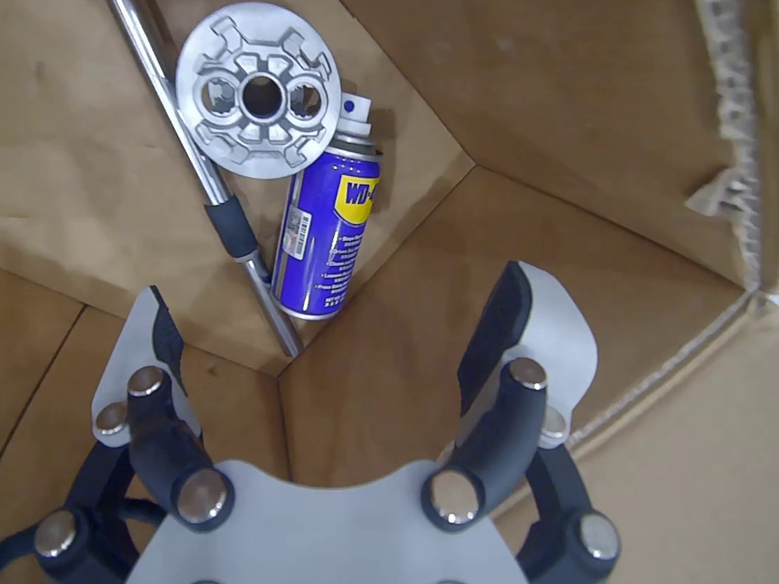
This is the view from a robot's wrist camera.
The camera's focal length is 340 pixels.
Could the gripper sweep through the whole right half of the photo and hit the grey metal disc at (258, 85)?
no
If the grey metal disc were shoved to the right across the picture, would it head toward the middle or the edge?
the middle
